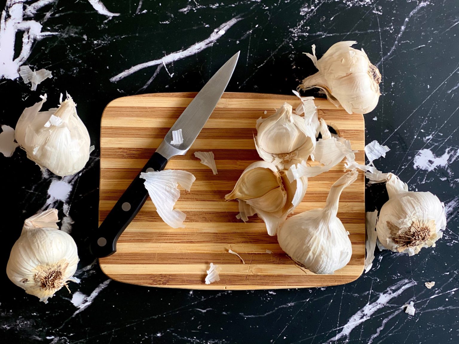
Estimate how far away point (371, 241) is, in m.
0.384
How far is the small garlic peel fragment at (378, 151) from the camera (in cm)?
38.9
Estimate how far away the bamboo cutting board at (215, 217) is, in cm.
37.3
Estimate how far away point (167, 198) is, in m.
0.364
